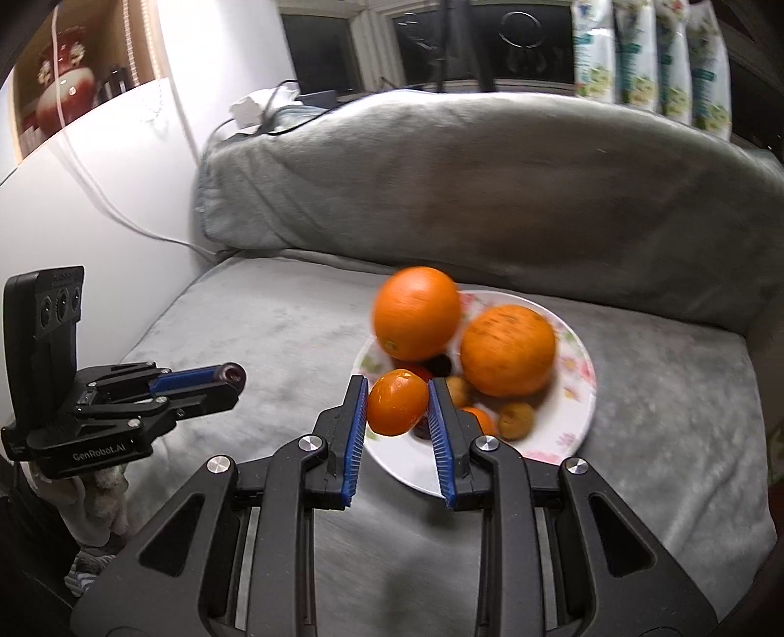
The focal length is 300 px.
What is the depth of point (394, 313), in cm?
20.2
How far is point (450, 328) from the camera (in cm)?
20.8
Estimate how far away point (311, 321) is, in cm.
32.7
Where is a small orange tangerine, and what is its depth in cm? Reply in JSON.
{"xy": [396, 403], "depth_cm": 11.3}
